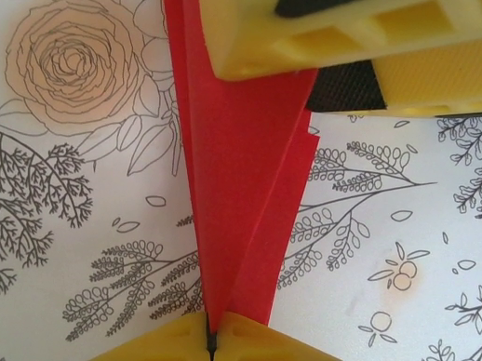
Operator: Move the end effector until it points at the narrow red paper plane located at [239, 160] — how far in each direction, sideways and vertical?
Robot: 6 mm right and 45 mm up.
